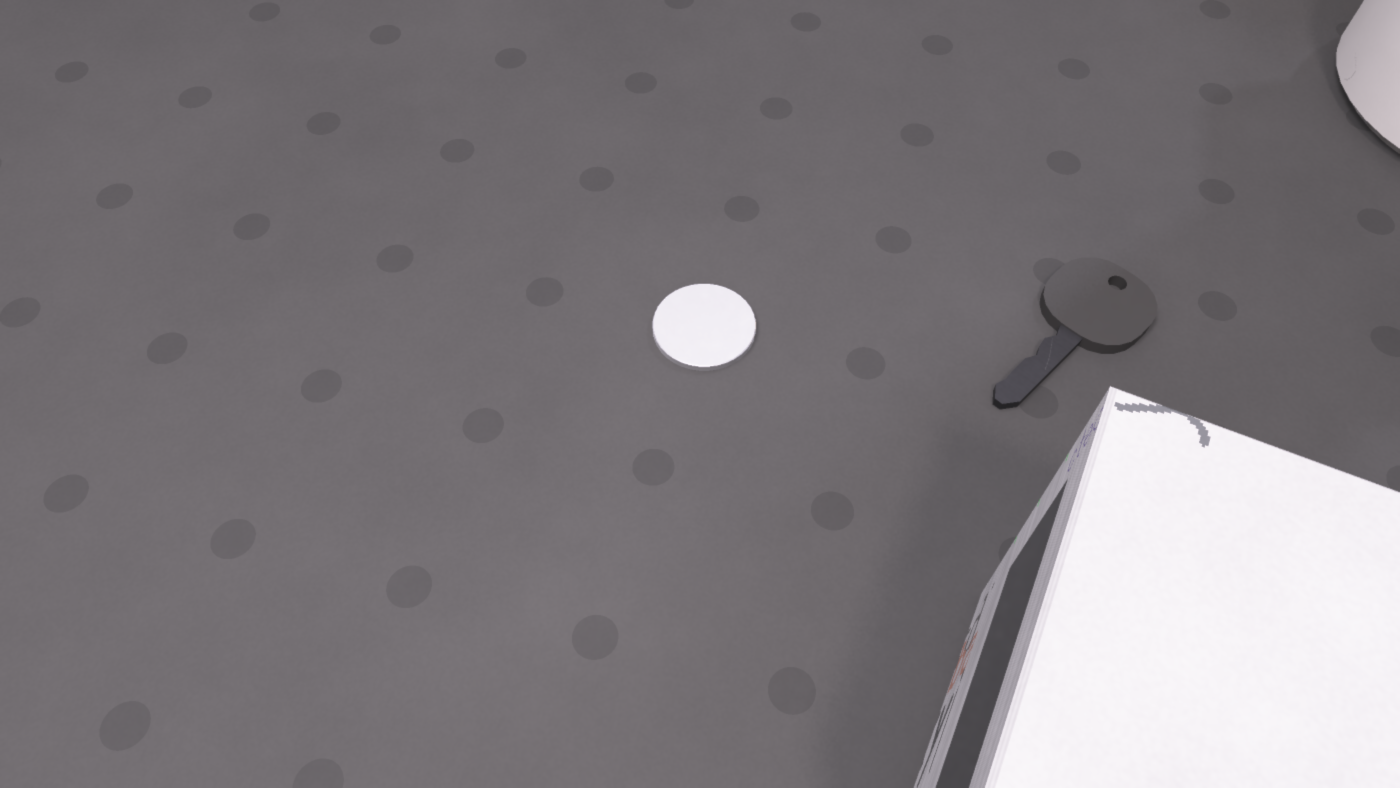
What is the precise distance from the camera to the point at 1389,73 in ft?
0.772

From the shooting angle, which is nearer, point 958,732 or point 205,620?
point 958,732

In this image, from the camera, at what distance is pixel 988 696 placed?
0.121m

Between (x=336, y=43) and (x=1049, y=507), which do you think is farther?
(x=336, y=43)

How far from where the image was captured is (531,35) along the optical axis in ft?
0.875

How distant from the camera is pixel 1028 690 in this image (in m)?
0.103

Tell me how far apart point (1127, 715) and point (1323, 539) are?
0.108ft

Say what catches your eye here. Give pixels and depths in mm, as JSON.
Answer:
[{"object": "key", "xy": [1082, 321], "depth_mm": 211}]

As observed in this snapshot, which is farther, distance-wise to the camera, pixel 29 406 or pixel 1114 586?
pixel 29 406

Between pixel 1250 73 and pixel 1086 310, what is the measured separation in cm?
10.0

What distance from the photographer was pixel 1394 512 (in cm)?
11.5

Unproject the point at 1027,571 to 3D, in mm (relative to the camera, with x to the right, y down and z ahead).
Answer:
(43, 23, 132)

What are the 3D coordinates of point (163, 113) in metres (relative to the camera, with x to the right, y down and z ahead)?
(-0.133, -0.069, 0.249)

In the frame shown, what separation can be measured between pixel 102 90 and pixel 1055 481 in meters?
0.246

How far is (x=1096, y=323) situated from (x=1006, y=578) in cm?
8.2

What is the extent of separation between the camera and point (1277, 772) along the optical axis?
0.325ft

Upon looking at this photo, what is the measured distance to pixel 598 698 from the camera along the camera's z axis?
6.73 inches

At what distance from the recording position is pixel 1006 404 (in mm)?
201
